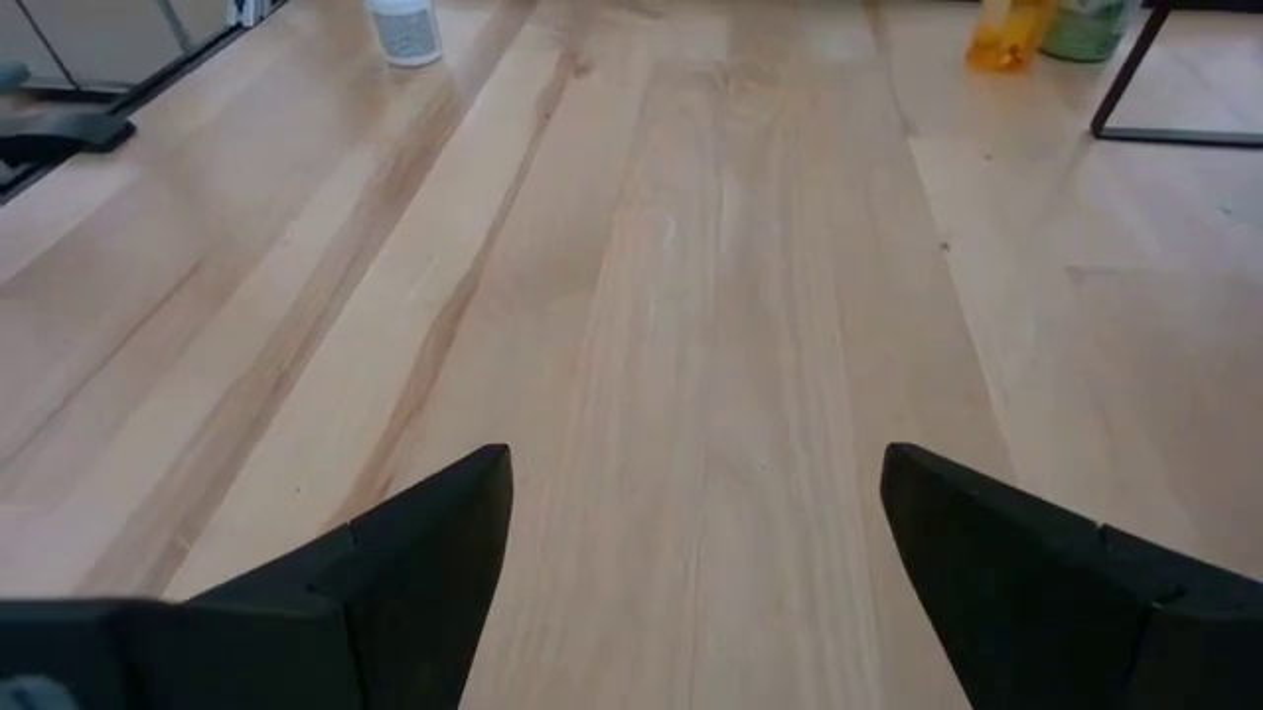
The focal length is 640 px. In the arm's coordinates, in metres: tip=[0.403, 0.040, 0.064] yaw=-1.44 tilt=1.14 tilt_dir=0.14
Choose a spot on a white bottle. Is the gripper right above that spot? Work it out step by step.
White bottle: at (409, 32)
Where the gripper would land: (682, 637)
Gap right in the picture ≈ -0.147 m
Gap up in the picture ≈ 0.332 m
Picture right, in the arm's axes = (cos(yaw), sin(yaw)) = (cos(-1.44), sin(-1.44)) = (0.130, -0.991)
Picture up, in the arm's axes = (-sin(yaw), cos(yaw)) = (0.991, 0.130)
Move = gap right × picture right + gap up × picture up = -0.147 × (0.130, -0.991) + 0.332 × (0.991, 0.130) = (0.310, 0.189) m
New position = tip + move = (0.403, 0.040) + (0.310, 0.189) = (0.713, 0.229) m
Distance to move = √(0.310² + 0.189²) = 0.363 m
Lined up (within 0.02 m)? 0.363 ≥ 0.02, so no
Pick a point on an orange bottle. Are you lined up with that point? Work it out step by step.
Orange bottle: at (997, 28)
Where the gripper would land: (682, 637)
Gap right in the picture ≈ 0.196 m
Gap up in the picture ≈ 0.334 m
Picture right, in the arm's axes = (cos(yaw), sin(yaw)) = (cos(-1.44), sin(-1.44)) = (0.130, -0.991)
Picture up, in the arm's axes = (-sin(yaw), cos(yaw)) = (0.991, 0.130)
Move = gap right × picture right + gap up × picture up = 0.196 × (0.130, -0.991) + 0.334 × (0.991, 0.130) = (0.356, -0.151) m
New position = tip + move = (0.403, 0.040) + (0.356, -0.151) = (0.759, -0.111) m
Distance to move = √(0.356² + (-0.151)²) = 0.387 m
Lined up (within 0.02 m)? 0.387 ≥ 0.02, so no
